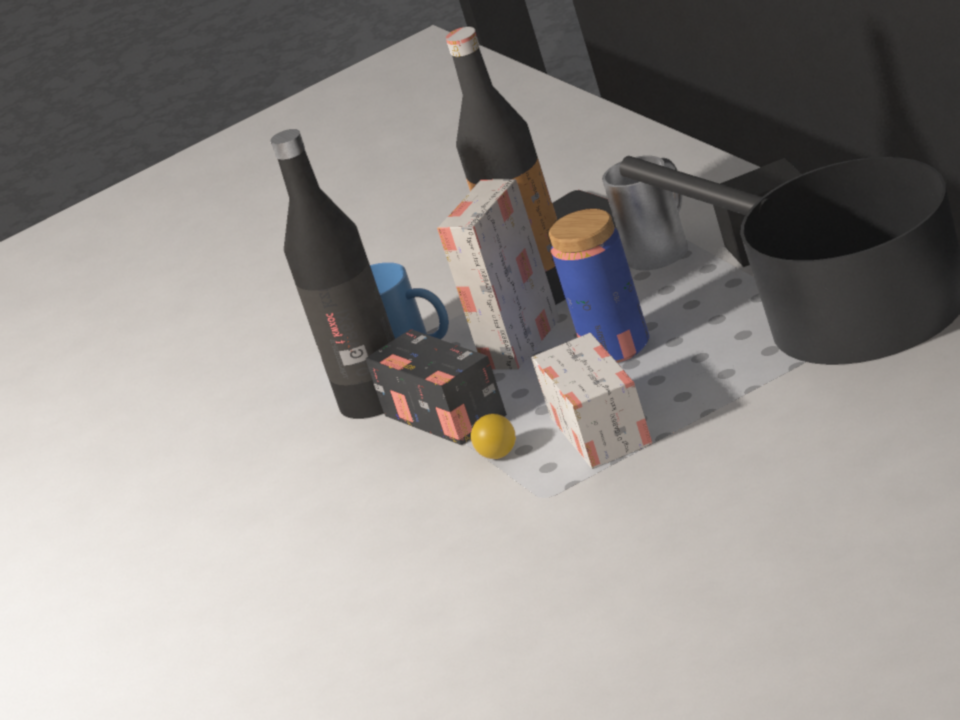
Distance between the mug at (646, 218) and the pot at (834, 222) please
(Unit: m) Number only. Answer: 0.21
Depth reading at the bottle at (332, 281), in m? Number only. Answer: 3.44
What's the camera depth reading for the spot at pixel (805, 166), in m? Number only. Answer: 4.11
